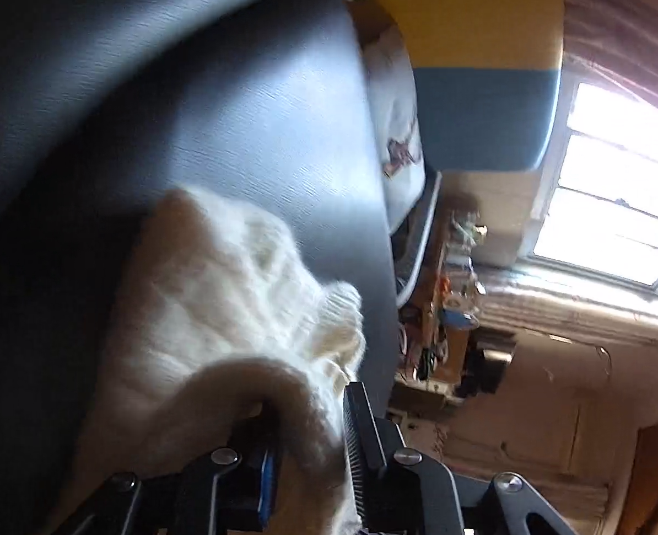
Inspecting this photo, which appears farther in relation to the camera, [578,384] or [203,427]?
[578,384]

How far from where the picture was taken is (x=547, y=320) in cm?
153.9

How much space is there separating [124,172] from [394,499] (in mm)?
131

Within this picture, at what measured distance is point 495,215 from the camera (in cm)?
141.2

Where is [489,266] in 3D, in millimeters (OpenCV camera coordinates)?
(871, -19, 1696)

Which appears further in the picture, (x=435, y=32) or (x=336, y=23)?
(x=435, y=32)

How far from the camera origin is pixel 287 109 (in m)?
0.189

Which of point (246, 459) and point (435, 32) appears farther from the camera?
point (435, 32)

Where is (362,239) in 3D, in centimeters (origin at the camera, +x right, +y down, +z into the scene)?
(3.6, -3.0, 36.1)

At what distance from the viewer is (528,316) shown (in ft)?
5.166

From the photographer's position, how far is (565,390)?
247.2cm

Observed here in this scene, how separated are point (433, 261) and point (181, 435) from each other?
128.2 cm

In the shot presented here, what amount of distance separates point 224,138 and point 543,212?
156.7cm

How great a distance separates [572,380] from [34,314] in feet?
11.413

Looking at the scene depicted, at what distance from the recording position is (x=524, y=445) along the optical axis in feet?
7.803

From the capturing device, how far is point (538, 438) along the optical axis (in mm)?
2365

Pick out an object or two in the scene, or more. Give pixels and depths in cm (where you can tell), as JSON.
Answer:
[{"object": "printed cushion", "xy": [396, 120], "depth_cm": 65.5}, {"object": "bright window", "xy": [638, 208]}, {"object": "sweater", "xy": [225, 313], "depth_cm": 12.5}, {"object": "seat", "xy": [214, 109], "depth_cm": 13.7}]

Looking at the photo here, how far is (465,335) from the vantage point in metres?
2.211
